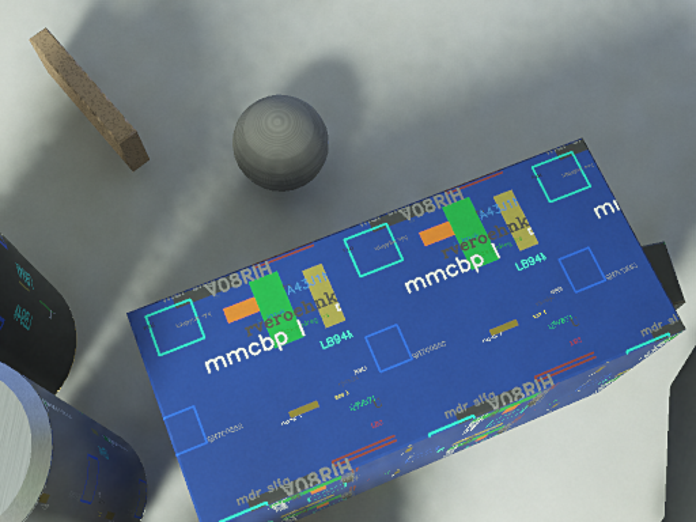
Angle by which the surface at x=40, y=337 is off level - 90 deg
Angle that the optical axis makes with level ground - 71 deg
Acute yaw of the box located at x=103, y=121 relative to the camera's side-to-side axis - 49 deg
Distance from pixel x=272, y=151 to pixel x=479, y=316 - 13cm
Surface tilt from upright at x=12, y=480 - 90 deg
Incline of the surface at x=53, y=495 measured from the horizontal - 90 deg
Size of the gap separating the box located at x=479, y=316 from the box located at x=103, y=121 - 9cm
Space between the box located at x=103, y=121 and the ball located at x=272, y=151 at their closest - 4cm
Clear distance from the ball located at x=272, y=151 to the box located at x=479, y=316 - 5cm
